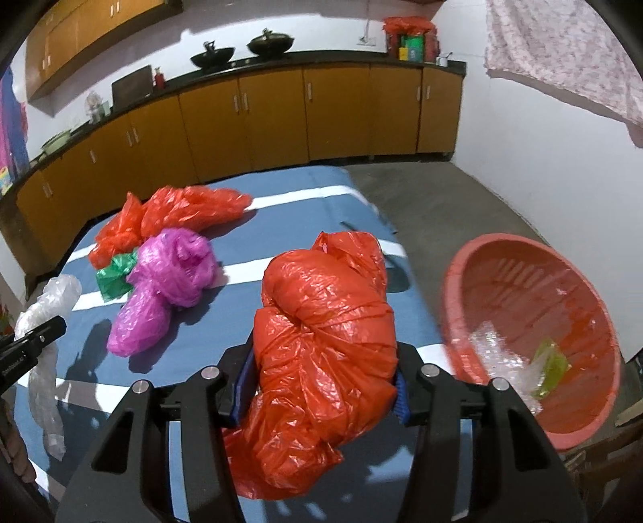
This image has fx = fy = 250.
Now find how far the spot at x=191, y=301 is from the spot at x=159, y=218. (Unit: centimeters) Format: JSON
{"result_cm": 12.5}
Based on this photo, what's the distance between the spot at x=494, y=203 and the spot at x=243, y=147, in centimeters? Format: JSON
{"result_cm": 159.1}
Camera distance of the spot at x=494, y=203, in centimeters? Format: JSON
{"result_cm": 123.1}
How far into the scene is the spot at x=165, y=261, counting from the camera, in centimeters? Format: JSON
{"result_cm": 17.3}
How far from the camera would you say the spot at x=367, y=213 is, in centimeters? Format: JSON
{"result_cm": 30.5}
